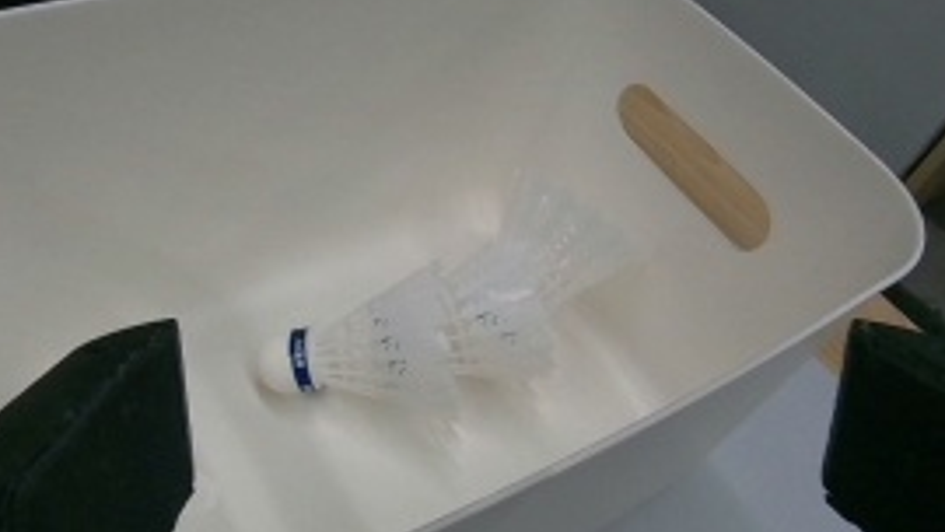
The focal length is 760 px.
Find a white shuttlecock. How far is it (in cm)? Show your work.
Pixel: (376, 355)
Endpoints: (285, 337), (446, 337)
Apparent span = 446 - 285 = 161 px
Physical span: about 6.4 cm
Depth = focal length * physical span / apparent span = 760 * 6.4 / 161 = 30.2 cm
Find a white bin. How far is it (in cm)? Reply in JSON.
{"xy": [201, 148], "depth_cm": 27.5}
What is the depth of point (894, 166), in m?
1.314
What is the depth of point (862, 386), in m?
0.088
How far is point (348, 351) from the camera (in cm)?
29.4
